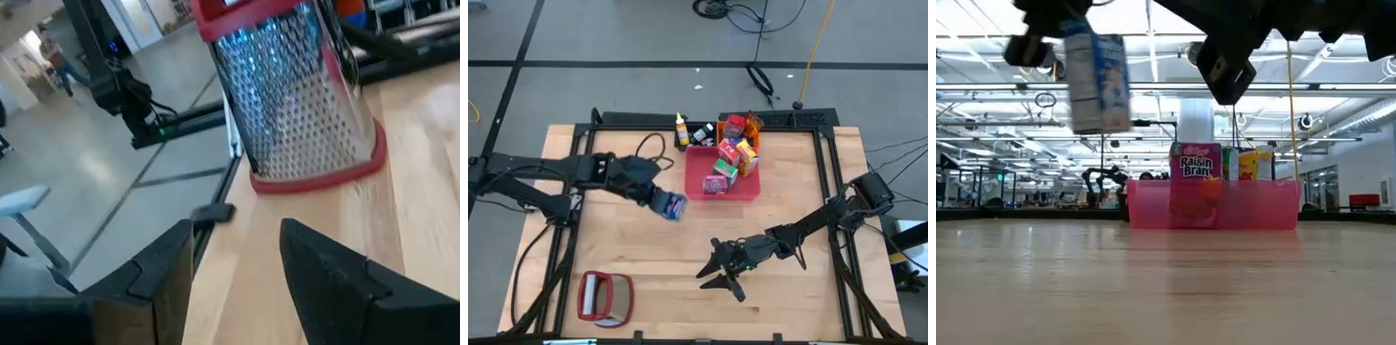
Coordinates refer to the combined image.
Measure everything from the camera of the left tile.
Q: how far till the fingertips are even with the red-framed grater at (293, 84)
[millimeters] Number only.
A: 217
Q: Lateral offset, tool tip to the red-framed grater at (293, 84), in millimeters? Number only. Count right as positive.
A: +72
Q: In the robot's wrist image, does the tool tip move up or down to aim at the red-framed grater at (293, 84)?
A: up
